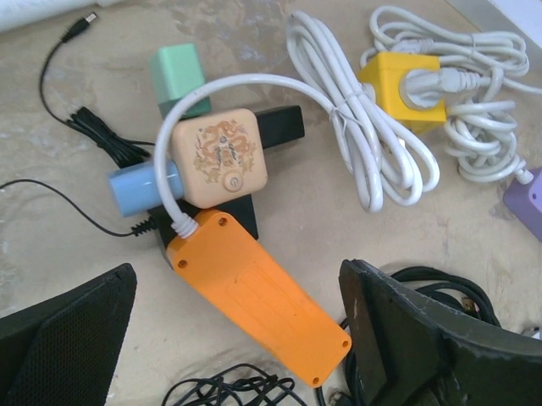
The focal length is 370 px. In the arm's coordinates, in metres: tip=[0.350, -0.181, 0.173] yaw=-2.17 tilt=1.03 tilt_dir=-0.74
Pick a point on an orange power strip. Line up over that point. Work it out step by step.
Orange power strip: at (257, 296)
Where the gripper would land: (218, 267)
Offset right in the image ≈ 0.027 m
Offset up in the image ≈ -0.019 m
Image right, in the arm's axes = (cos(yaw), sin(yaw)) = (cos(-2.17), sin(-2.17)) = (-0.564, -0.826)
Image up, in the arm's axes = (-sin(yaw), cos(yaw)) = (0.826, -0.564)
Move = offset right × image right + offset up × image up = 0.027 × (-0.564, -0.826) + (-0.019) × (0.826, -0.564) = (-0.031, -0.012) m
Goal = tip + move = (0.350, -0.181) + (-0.031, -0.012) = (0.319, -0.193) m
Length of the move = √((-0.031)² + (-0.012)²) = 0.033 m
Lined up before moving (within 0.02 m)? 0.033 ≥ 0.02, so no
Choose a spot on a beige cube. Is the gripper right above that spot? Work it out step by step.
Beige cube: at (220, 156)
Where the gripper would land: (218, 267)
Offset right in the image ≈ -0.002 m
Offset up in the image ≈ 0.070 m
Image right, in the arm's axes = (cos(yaw), sin(yaw)) = (cos(-2.17), sin(-2.17)) = (-0.564, -0.826)
Image up, in the arm's axes = (-sin(yaw), cos(yaw)) = (0.826, -0.564)
Move = offset right × image right + offset up × image up = -0.002 × (-0.564, -0.826) + 0.070 × (0.826, -0.564) = (0.059, -0.038) m
Goal = tip + move = (0.350, -0.181) + (0.059, -0.038) = (0.409, -0.219) m
Length of the move = √(0.059² + (-0.038)²) = 0.070 m
Lined up (within 0.02 m)? 0.070 ≥ 0.02, so no
